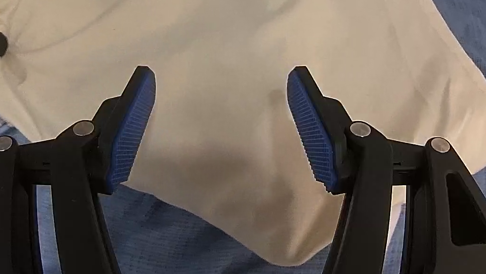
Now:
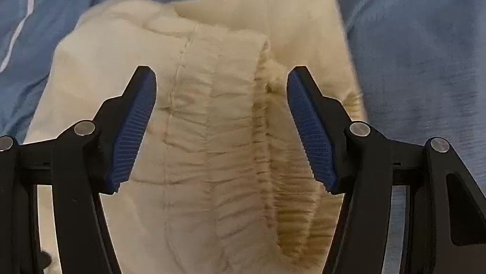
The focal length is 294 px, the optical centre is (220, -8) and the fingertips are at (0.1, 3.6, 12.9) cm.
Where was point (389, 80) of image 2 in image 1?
[447, 12]
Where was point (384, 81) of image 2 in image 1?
[444, 10]
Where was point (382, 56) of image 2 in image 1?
out of view
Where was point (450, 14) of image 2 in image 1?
out of view
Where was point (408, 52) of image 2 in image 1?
out of view
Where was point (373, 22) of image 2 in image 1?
out of view
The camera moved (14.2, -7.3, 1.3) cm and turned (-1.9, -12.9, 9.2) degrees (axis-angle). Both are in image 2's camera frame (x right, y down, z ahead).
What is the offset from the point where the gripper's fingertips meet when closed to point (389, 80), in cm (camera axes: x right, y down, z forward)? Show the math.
In image 1: (447, 12)
Lens distortion: too large to triangulate
Depth by eye ≈ 13.6 cm
Right of the camera ≈ 9.2 cm
Down from the camera ≈ 4.8 cm
From the fingertips = (right, down, depth) - fingertips = (9.2, 4.8, 13.6) - (0.1, 3.6, 12.9) = (9.1, 1.2, 0.7) cm
Between the fingers? no
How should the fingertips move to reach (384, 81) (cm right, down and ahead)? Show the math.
In image 1: (444, 10)
Lens distortion: too large to triangulate
Depth by eye ≈ 13.6 cm
Right of the camera ≈ 8.9 cm
Down from the camera ≈ 4.8 cm
From the fingertips = (right, down, depth) - fingertips = (8.9, 4.8, 13.6) - (0.1, 3.6, 12.9) = (8.8, 1.2, 0.7) cm
Between the fingers? no
